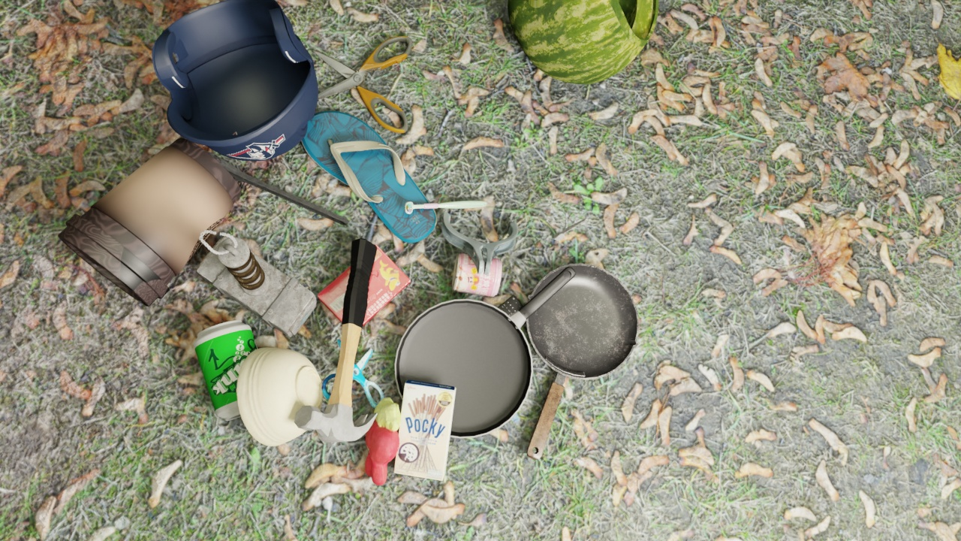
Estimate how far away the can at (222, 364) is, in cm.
107.1
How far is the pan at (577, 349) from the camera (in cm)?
118.7
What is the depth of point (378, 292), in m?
1.153
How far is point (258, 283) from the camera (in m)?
0.949
